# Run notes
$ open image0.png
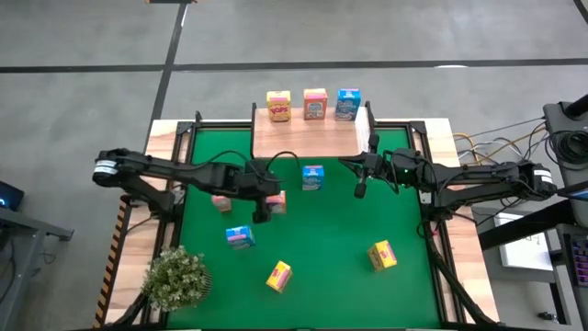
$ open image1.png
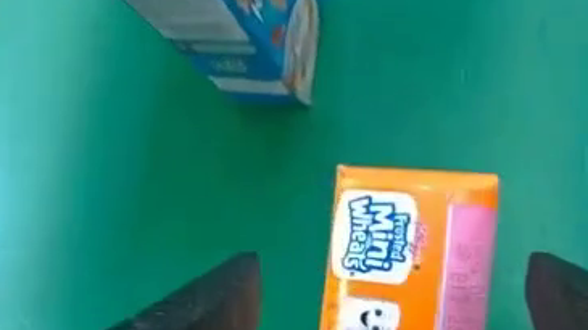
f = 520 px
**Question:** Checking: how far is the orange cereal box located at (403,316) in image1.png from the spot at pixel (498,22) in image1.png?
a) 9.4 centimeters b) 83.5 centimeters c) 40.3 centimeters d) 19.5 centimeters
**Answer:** d) 19.5 centimeters

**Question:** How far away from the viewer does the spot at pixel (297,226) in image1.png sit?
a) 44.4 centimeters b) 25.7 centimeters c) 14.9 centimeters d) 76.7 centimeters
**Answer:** b) 25.7 centimeters

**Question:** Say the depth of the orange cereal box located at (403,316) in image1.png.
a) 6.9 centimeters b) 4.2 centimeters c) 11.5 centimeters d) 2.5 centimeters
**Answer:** c) 11.5 centimeters

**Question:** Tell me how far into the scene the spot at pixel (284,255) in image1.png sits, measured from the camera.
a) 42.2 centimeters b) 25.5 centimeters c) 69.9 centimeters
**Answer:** b) 25.5 centimeters

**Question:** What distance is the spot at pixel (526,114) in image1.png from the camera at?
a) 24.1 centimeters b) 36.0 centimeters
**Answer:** a) 24.1 centimeters

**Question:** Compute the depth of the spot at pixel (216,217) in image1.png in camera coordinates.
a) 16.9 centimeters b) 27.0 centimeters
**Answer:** b) 27.0 centimeters

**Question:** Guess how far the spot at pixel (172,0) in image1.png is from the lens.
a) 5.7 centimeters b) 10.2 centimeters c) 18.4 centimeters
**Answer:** c) 18.4 centimeters

